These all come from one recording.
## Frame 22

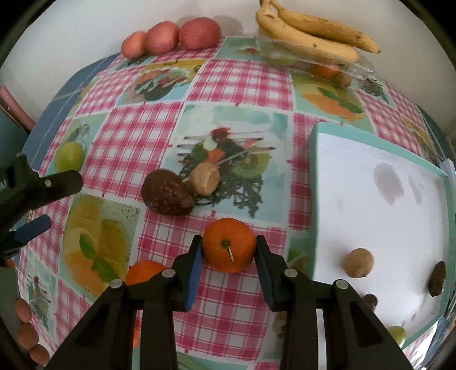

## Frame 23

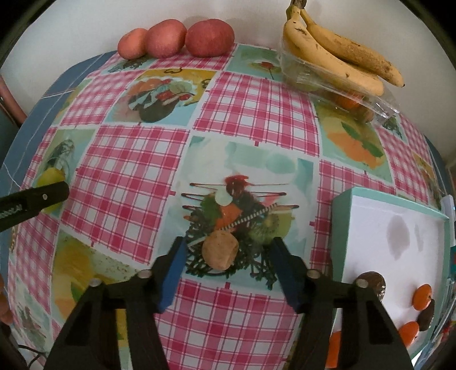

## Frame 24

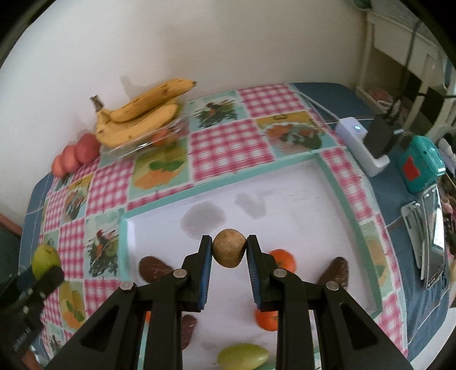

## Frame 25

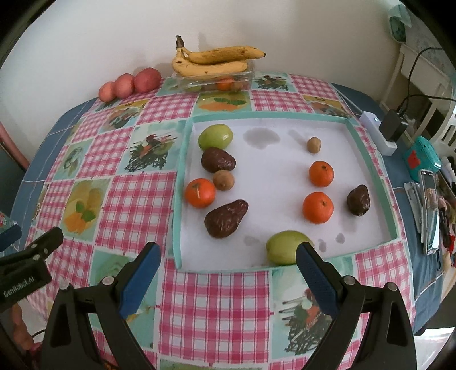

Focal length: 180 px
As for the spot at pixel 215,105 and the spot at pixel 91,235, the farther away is the spot at pixel 215,105.
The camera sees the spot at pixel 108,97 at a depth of 15 in.
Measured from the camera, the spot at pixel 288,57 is 14 in away.
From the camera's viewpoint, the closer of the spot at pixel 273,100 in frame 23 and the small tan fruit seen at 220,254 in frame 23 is the small tan fruit seen at 220,254 in frame 23.
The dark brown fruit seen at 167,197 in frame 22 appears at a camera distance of 5 in.
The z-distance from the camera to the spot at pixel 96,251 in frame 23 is 4 in.
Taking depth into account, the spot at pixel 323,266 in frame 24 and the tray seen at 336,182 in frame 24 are 4 in apart.
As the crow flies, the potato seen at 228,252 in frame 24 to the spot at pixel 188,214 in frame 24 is 5 in.
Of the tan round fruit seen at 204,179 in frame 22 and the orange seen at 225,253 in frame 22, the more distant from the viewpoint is the tan round fruit.
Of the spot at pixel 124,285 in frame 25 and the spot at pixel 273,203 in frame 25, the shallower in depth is the spot at pixel 124,285 in frame 25.
